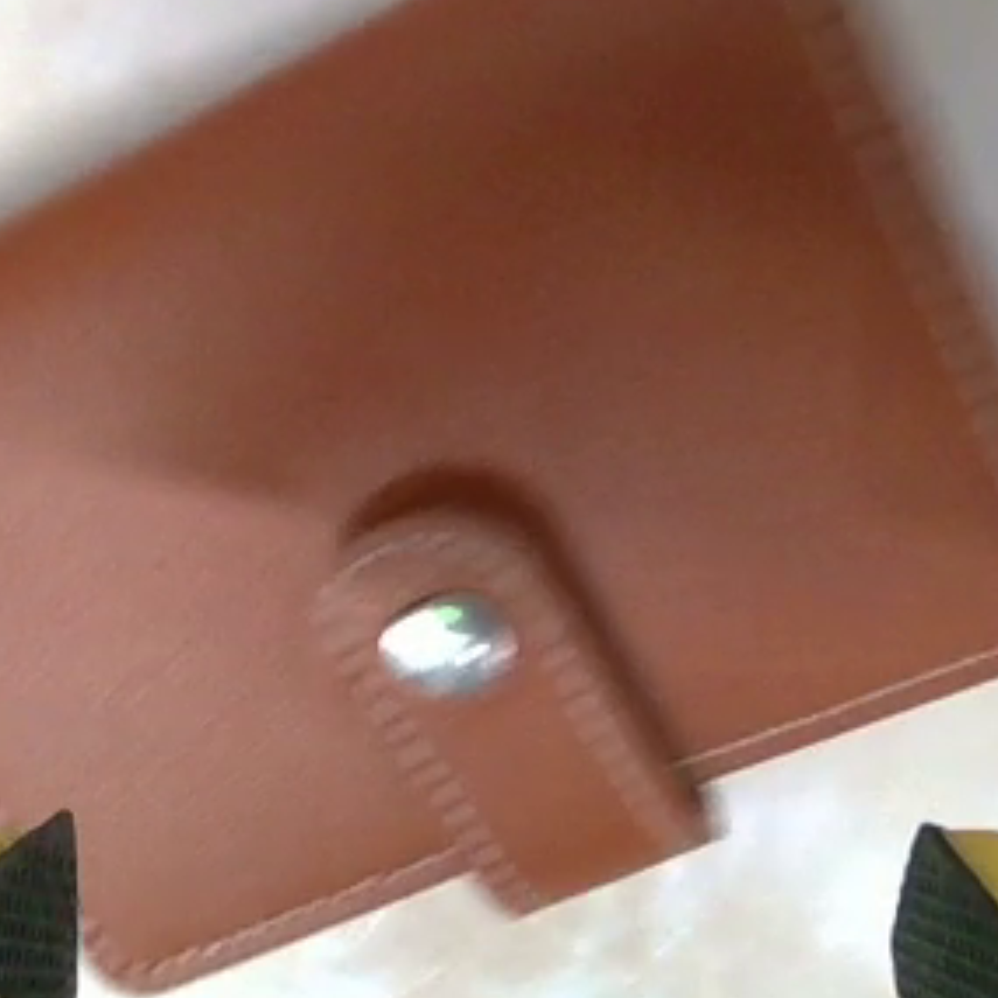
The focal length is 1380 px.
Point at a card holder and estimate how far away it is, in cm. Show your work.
Location: (407, 541)
Edge pixels: (229, 104), (635, 867)
Apparent size = √((635 - 229)² + (867 - 104)²) = 864 px
Real size ≈ 7.7 cm
Distance from the camera = focal length · real size / apparent size = 1380 · 7.7 / 864 = 12.3 cm
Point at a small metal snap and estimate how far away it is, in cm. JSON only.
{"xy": [449, 642], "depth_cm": 11.8}
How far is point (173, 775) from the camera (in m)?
0.129
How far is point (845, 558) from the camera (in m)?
0.117
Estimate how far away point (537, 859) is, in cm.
12.8
